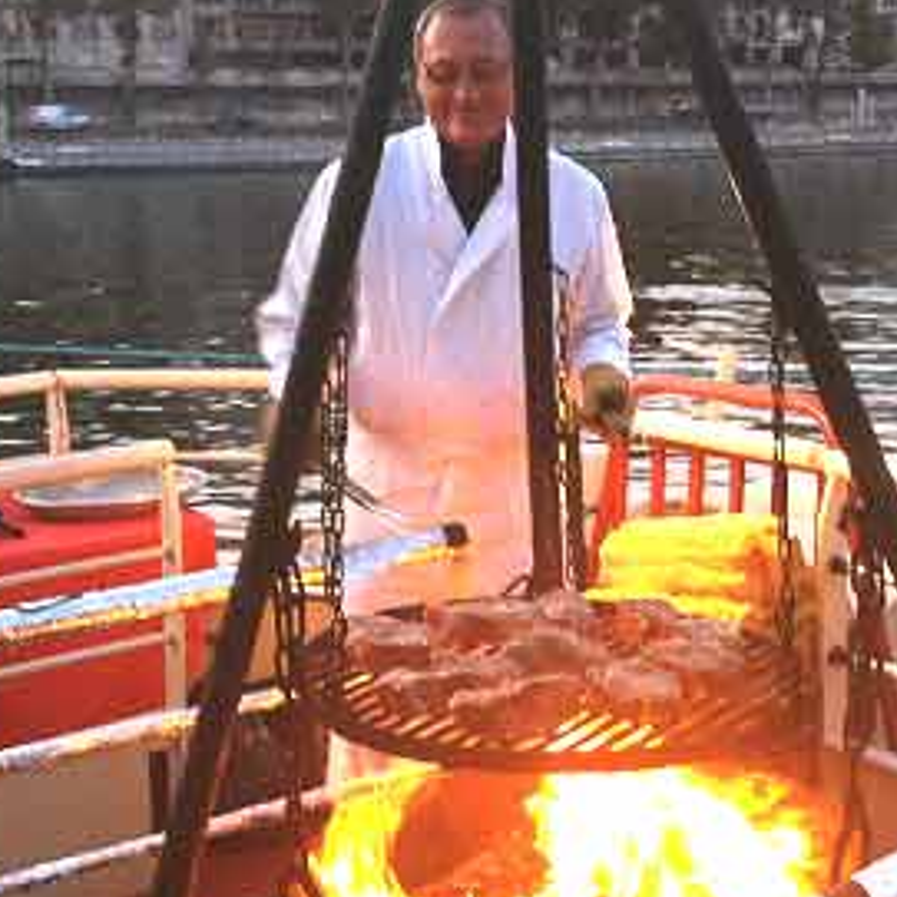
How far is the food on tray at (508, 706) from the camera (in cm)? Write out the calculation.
Edges: (449, 708), (584, 708)
Physical size ~ 20.2 cm
Apparent size = 584 - 449 = 135 px
Focal length ~ 1860 px
Depth = focal length * physical size / apparent size = 1860 * 20.2 / 135 = 278.3 cm
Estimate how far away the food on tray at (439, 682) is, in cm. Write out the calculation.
Edges: (378, 688), (519, 676)
Physical size ~ 22.0 cm
Apparent size = sqrt((519 - 378)**2 + (688 - 676)**2) = 142 px
Depth = focal length * physical size / apparent size = 1860 * 22.0 / 142 = 288.2 cm
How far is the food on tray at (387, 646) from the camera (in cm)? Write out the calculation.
Edges: (345, 647), (439, 637)
Physical size ~ 15.8 cm
Apparent size = sqrt((439 - 345)**2 + (647 - 637)**2) = 95 px
Depth = focal length * physical size / apparent size = 1860 * 15.8 / 95 = 309.3 cm
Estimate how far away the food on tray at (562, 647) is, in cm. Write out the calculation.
Edges: (512, 635), (604, 663)
Physical size ~ 15.4 cm
Apparent size = sqrt((604 - 512)**2 + (663 - 635)**2) = 96 px
Depth = focal length * physical size / apparent size = 1860 * 15.4 / 96 = 298.4 cm
